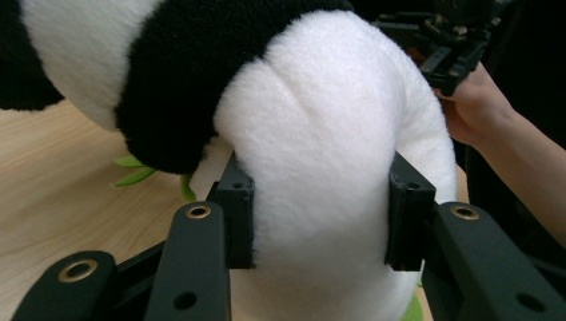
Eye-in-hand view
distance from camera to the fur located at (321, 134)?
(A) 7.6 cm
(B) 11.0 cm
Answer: A
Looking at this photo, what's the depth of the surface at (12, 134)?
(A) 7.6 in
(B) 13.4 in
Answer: A
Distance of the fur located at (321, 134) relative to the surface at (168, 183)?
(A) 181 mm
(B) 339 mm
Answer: A
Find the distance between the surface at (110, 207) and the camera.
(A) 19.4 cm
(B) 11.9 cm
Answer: A
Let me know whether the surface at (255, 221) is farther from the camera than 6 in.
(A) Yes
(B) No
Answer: B
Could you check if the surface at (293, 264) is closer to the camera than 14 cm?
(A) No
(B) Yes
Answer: B
